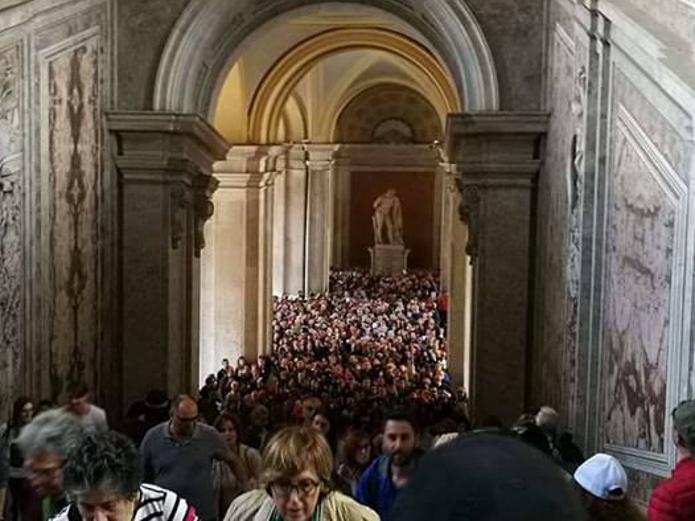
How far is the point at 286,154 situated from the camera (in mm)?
31124

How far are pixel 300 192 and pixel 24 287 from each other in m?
20.9

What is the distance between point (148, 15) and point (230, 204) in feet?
30.0

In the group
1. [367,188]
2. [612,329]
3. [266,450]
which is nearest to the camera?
[266,450]

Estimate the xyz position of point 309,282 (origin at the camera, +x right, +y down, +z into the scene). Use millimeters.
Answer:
(-970, 556, 32409)

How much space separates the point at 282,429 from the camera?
4002 millimetres

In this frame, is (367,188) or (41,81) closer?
(41,81)

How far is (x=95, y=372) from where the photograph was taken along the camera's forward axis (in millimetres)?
15052

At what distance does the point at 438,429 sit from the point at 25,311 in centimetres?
471

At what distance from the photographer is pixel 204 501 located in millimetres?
7074

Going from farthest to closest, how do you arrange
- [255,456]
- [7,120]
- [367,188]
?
1. [367,188]
2. [7,120]
3. [255,456]

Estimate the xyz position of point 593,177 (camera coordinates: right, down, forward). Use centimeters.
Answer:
(192, -65, 999)

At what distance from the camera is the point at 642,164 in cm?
805

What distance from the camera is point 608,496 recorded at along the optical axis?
3793 mm

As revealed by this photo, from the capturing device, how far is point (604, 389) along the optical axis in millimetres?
9589

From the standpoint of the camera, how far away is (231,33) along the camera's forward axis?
50.4ft

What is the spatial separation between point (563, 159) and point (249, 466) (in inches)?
226

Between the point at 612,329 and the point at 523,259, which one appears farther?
the point at 523,259

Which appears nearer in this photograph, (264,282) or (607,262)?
(607,262)

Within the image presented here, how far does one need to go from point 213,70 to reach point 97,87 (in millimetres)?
1735

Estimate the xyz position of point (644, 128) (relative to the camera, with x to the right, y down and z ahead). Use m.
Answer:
(1.83, -0.81, 7.92)

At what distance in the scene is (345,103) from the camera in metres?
35.0

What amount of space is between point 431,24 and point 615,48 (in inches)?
251
